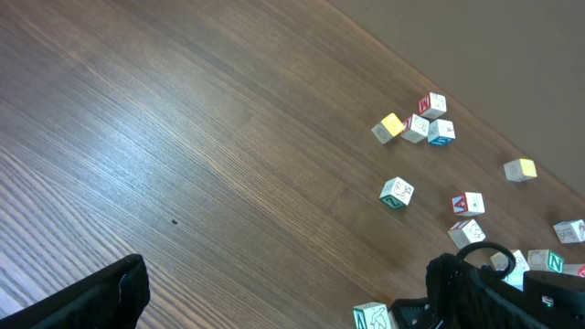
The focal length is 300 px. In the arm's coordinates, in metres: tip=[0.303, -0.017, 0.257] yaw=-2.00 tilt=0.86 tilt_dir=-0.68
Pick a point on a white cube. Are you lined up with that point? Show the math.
White cube: at (466, 233)
Where the gripper would land if lowered vertically: (225, 277)
Error right in the picture ~ 0.322 m
Error up in the picture ~ 0.060 m
Picture right, in the arm's axes = (cos(yaw), sin(yaw)) = (cos(-2.00), sin(-2.00)) = (-0.416, -0.909)
Picture up, in the arm's axes = (-sin(yaw), cos(yaw)) = (0.909, -0.416)
Move = error right * picture right + error up * picture up = 0.322 * (-0.416, -0.909) + 0.060 * (0.909, -0.416) = (-0.079, -0.318) m
Goal = tip + move = (0.303, -0.017) + (-0.079, -0.318) = (0.224, -0.335) m
Length of the move = sqrt((-0.079)**2 + (-0.318)**2) = 0.328 m
Lined up (within 0.02 m)? 0.328 >= 0.02, so no
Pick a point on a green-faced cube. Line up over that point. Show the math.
Green-faced cube: at (398, 190)
Where the gripper would land if lowered vertically: (225, 277)
Error right in the picture ~ 0.220 m
Error up in the picture ~ 0.113 m
Picture right, in the arm's axes = (cos(yaw), sin(yaw)) = (cos(-2.00), sin(-2.00)) = (-0.416, -0.909)
Picture up, in the arm's axes = (-sin(yaw), cos(yaw)) = (0.909, -0.416)
Move = error right * picture right + error up * picture up = 0.220 * (-0.416, -0.909) + 0.113 * (0.909, -0.416) = (0.011, -0.247) m
Goal = tip + move = (0.303, -0.017) + (0.011, -0.247) = (0.314, -0.264) m
Length of the move = sqrt(0.011**2 + (-0.247)**2) = 0.247 m
Lined up to begin with (within 0.02 m)? 0.247 >= 0.02, so no
